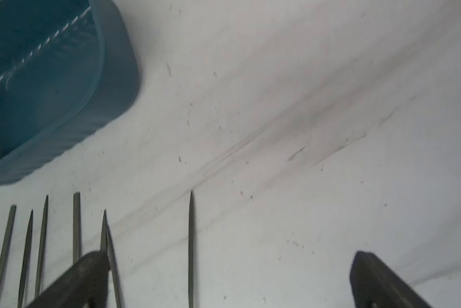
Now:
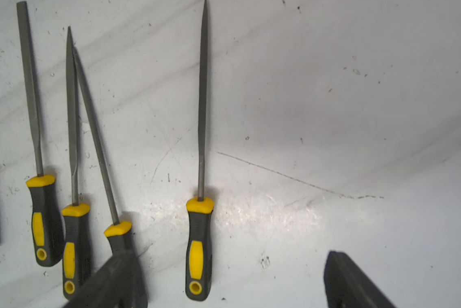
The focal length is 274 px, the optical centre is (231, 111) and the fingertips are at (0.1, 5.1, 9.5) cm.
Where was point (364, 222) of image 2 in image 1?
out of view
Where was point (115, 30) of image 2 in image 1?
[134, 212]
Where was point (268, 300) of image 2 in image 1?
out of view
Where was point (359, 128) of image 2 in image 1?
[305, 290]
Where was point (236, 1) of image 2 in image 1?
[211, 192]
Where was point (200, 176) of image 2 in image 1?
out of view
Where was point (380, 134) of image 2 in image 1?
[321, 295]
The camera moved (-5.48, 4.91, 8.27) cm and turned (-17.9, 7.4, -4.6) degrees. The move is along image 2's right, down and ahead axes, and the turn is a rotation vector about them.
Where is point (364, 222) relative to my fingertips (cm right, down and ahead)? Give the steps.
Match in image 1: out of view, so can't triangulate
Depth ≈ 16.0 cm
Right of the camera ≈ 7.9 cm
Down from the camera ≈ 6.1 cm
From the fingertips = (right, down, depth) − fingertips = (7.9, 6.1, 16.0) − (0.1, 5.1, 9.5) = (7.8, 1.0, 6.5) cm
Is that point where the fingertips would close? no
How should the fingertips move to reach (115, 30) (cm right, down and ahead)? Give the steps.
Match in image 1: (134, 212)
Lens distortion: small, but non-square pixels can throw off triangulation
Depth ≈ 18.2 cm
Right of the camera ≈ -7.7 cm
Down from the camera ≈ -5.0 cm
From the fingertips = (right, down, depth) − fingertips = (-7.7, -5.0, 18.2) − (0.1, 5.1, 9.5) = (-7.8, -10.1, 8.7) cm
Is that point where the fingertips would close? no
